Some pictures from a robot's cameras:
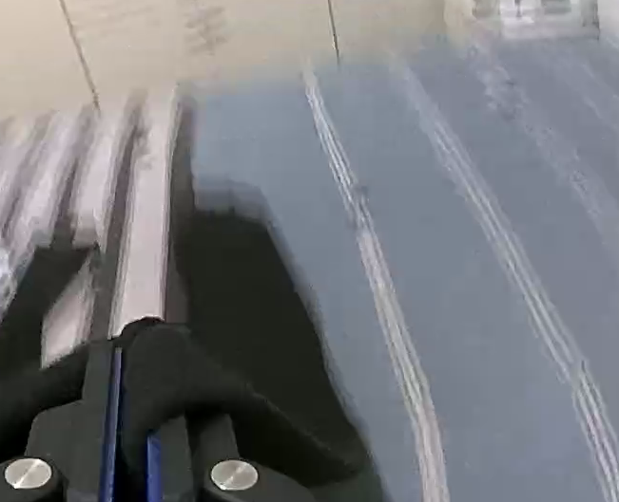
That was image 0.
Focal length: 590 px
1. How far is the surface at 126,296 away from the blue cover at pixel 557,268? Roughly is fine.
Somewhere around 57 cm.
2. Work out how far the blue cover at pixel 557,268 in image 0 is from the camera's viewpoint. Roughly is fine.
Roughly 72 cm from the viewpoint.
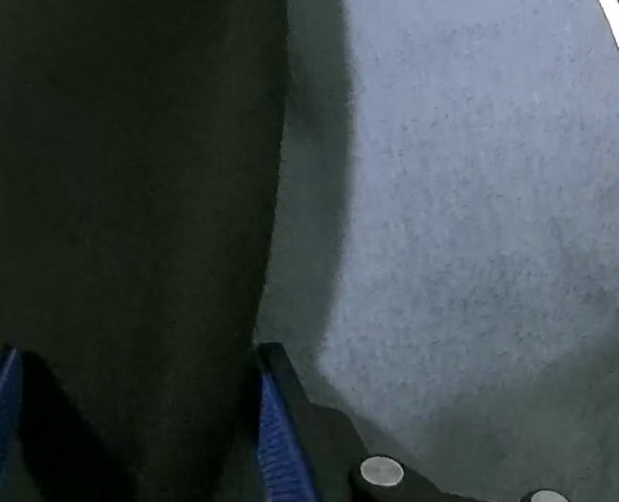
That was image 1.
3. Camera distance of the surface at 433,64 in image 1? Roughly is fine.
Approximately 13 cm.
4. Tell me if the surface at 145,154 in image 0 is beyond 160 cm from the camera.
No.
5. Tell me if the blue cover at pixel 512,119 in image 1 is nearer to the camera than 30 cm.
Yes.
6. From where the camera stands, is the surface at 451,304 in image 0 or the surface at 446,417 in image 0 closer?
The surface at 446,417 in image 0 sits closer.
